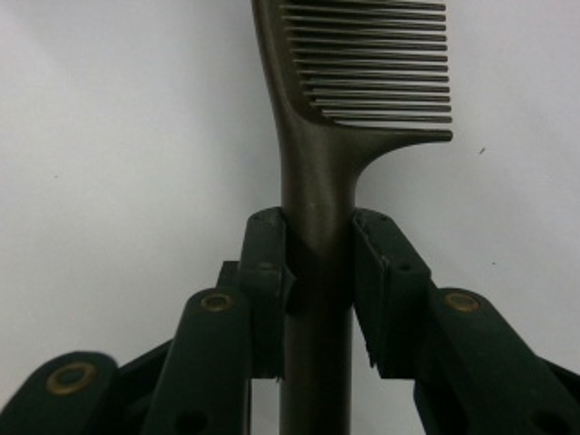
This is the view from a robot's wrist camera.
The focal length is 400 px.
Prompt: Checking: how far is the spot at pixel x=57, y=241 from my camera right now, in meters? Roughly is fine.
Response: 0.13 m

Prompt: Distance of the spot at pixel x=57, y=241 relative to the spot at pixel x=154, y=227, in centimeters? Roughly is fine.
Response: 3 cm

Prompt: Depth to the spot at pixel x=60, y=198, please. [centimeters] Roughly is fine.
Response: 13 cm

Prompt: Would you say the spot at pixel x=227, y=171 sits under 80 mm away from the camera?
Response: No

